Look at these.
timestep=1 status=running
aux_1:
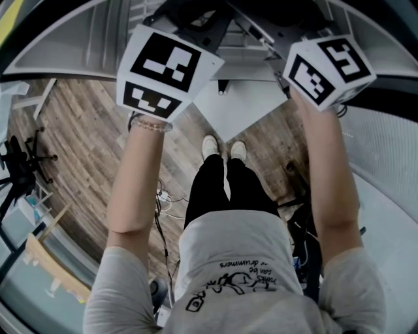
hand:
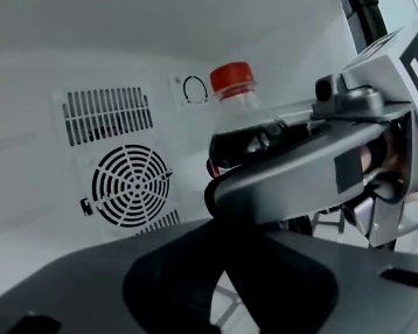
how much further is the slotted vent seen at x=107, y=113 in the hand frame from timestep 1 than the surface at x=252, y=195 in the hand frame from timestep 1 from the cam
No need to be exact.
7 centimeters

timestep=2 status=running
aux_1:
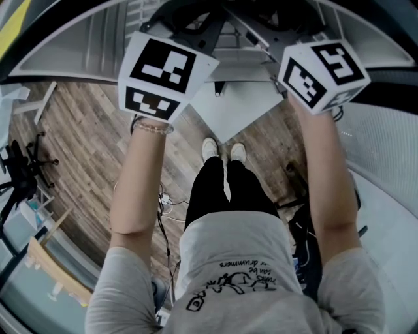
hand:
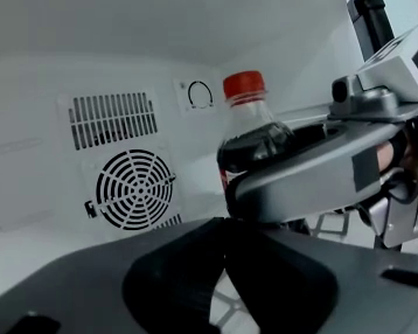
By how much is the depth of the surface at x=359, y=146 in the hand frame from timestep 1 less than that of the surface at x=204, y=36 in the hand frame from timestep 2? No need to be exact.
9 centimeters

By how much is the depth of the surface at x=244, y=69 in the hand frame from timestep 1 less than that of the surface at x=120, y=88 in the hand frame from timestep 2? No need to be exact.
6 centimeters

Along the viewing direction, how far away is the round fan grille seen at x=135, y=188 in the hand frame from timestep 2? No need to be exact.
17 centimeters

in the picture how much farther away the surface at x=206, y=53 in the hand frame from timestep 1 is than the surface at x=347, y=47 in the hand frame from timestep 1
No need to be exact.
7 centimeters

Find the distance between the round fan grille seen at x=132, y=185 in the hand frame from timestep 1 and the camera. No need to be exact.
17 centimeters

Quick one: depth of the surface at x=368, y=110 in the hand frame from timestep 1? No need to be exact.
9 centimeters

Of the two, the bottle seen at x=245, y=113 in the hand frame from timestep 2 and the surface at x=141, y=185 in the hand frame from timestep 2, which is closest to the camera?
the bottle seen at x=245, y=113 in the hand frame from timestep 2

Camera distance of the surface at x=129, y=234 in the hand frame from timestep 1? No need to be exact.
16 centimeters

